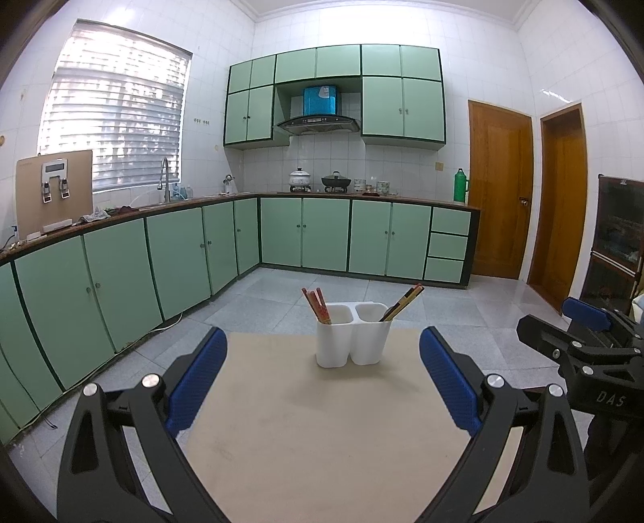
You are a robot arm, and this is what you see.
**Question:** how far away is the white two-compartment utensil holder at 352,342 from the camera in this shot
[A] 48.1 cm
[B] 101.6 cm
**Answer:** [A]

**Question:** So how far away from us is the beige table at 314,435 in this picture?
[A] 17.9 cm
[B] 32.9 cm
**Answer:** [B]

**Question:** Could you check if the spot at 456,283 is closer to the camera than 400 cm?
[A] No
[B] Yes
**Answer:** [B]

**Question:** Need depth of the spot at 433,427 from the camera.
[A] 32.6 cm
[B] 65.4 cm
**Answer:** [A]

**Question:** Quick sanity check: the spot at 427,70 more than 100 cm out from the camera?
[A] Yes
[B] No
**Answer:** [A]

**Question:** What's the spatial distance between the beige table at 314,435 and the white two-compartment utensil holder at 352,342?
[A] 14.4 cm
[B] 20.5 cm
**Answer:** [B]

